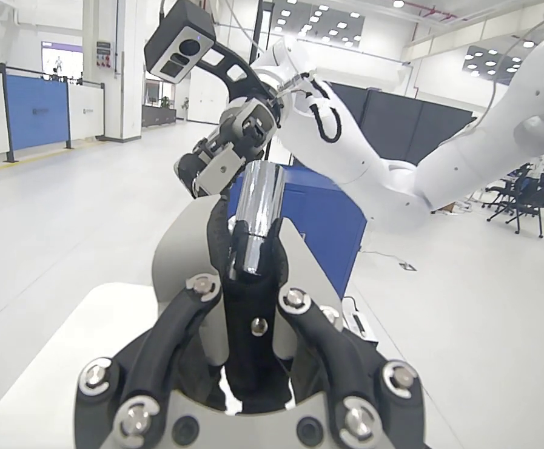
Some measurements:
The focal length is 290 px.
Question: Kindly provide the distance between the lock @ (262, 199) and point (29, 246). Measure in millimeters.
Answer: 2327 mm

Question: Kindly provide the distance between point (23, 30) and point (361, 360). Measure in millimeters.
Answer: 7661 mm

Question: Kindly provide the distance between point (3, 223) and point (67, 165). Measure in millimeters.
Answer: 2074 mm

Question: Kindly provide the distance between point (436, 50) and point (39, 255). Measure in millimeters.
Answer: 8240 mm

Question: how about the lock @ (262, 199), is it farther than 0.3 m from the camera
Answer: nope

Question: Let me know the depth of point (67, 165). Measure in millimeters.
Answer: 3738 mm

